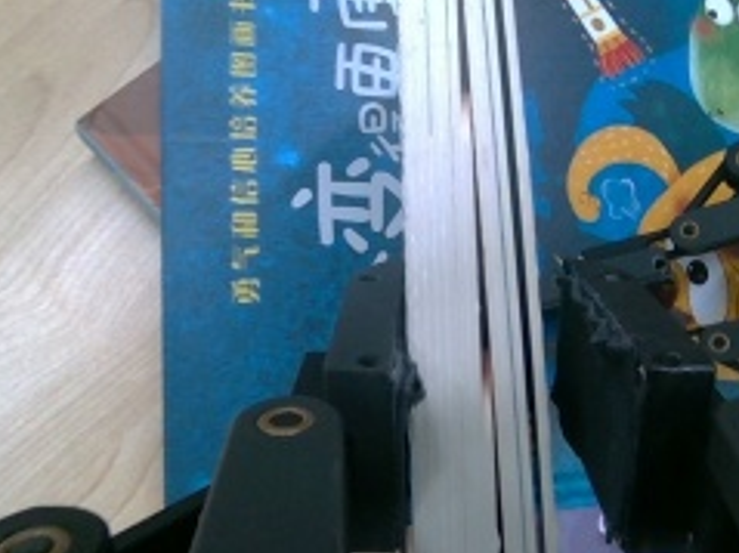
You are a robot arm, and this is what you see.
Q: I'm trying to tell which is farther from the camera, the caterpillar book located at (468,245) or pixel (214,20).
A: That's pixel (214,20).
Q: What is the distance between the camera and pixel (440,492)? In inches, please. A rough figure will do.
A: Maybe 3 in.
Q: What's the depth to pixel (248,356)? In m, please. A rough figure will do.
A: Maybe 0.19 m.
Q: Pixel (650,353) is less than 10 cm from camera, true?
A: yep
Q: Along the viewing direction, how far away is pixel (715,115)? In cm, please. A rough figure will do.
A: Roughly 23 cm from the viewpoint.
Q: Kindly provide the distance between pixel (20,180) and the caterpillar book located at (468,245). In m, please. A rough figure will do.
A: Approximately 0.17 m.
